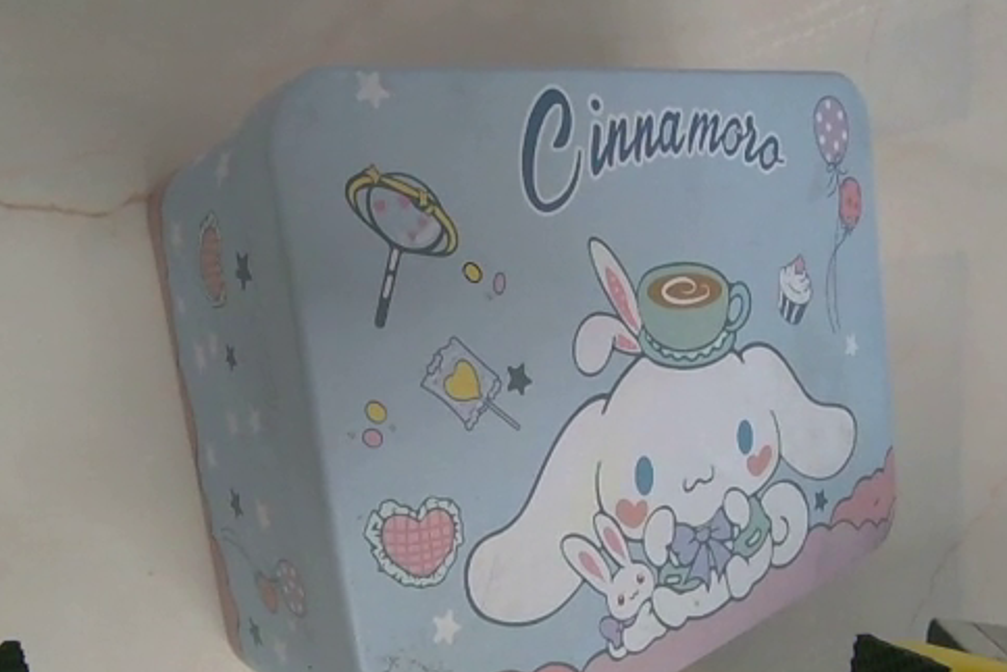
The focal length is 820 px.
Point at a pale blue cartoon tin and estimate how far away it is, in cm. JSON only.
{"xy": [533, 346], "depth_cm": 15.1}
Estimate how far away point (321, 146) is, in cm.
12.9
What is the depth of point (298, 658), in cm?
15.6
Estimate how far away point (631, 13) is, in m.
0.272
